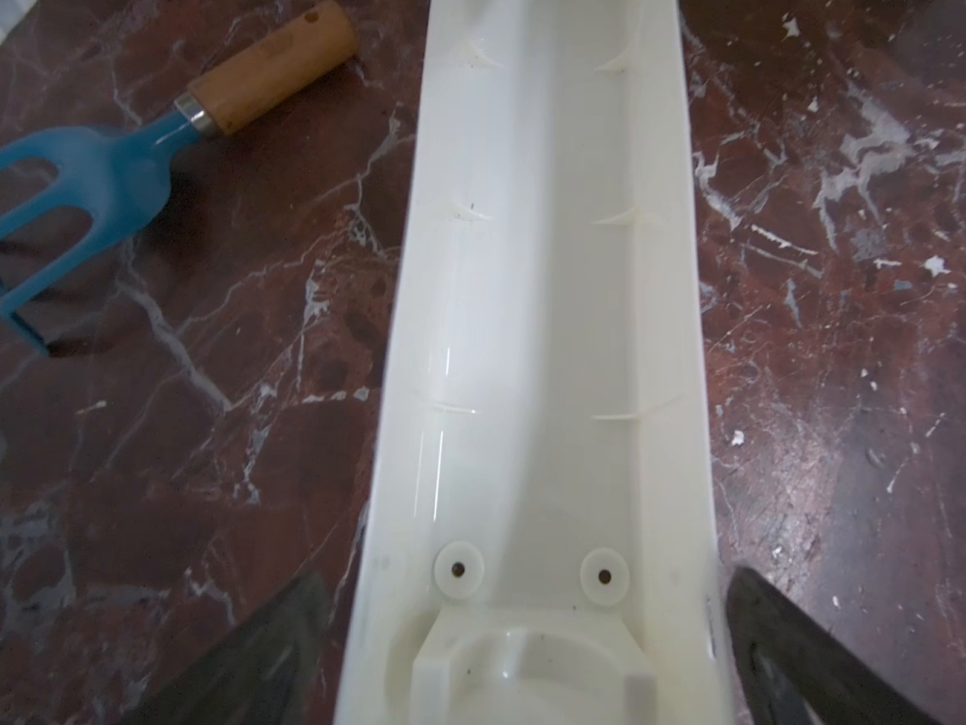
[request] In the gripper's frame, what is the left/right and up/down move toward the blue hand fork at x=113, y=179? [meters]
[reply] left 0.174, up 0.075
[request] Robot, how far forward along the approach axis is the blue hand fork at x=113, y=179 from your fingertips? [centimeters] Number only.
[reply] 12.3
